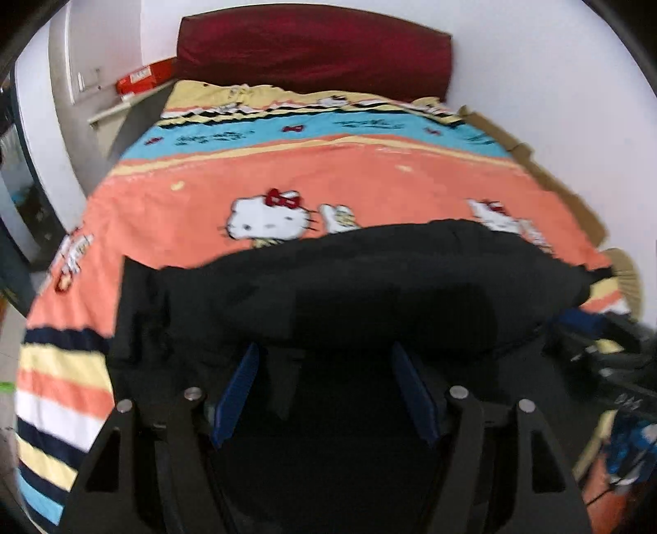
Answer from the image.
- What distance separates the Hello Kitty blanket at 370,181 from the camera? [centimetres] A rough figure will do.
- Maybe 52cm.
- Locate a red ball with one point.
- I'd need a view that shows the red ball, and this one doesn't.
